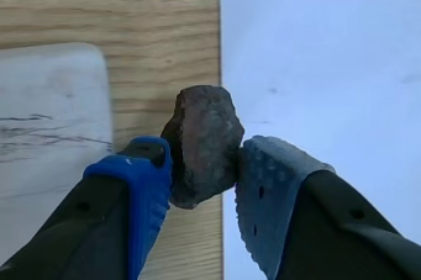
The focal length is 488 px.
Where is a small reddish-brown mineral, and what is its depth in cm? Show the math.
Position in the image: (204, 142)
Edge pixels: (171, 150), (241, 140)
Size in pixels = sqrt((241 - 171)^2 + (150 - 140)^2) = 71 px
Actual size: about 2.1 cm
Depth = focal length * actual size / size in pixels = 488 * 2.1 / 71 = 14.4 cm
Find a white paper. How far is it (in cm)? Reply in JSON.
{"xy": [368, 69], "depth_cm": 13.4}
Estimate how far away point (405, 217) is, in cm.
16.3
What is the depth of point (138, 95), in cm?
12.7
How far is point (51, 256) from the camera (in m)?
0.09
